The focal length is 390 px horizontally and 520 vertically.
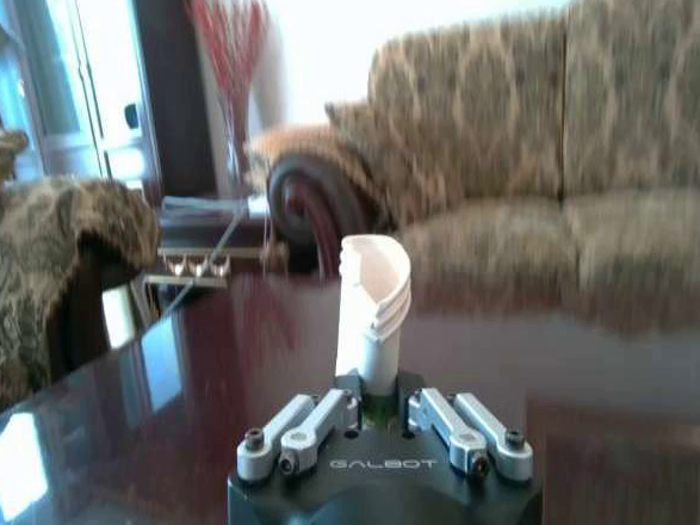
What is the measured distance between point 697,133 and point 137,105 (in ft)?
7.817

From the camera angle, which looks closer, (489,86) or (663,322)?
(663,322)

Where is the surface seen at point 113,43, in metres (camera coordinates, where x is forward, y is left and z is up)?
(2.047, 1.262, 0.877)

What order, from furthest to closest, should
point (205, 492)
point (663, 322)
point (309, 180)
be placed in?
point (309, 180) → point (663, 322) → point (205, 492)

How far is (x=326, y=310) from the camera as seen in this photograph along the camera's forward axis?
55.2 centimetres

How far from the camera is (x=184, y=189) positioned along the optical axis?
223.1cm

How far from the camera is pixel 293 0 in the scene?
204.4cm

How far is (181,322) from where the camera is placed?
55.8 centimetres

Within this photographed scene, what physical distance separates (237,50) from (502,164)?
1.472 m

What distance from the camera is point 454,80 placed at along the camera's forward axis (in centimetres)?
149.7

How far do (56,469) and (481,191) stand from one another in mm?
1408

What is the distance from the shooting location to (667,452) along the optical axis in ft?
0.841

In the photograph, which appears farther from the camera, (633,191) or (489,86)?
(489,86)

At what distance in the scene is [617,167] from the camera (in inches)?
50.80

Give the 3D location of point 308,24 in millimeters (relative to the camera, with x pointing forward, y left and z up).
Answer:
(2036, 223, 943)

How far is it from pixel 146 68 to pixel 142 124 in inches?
8.53

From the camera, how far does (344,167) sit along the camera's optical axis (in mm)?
1162

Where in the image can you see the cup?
(375, 307)
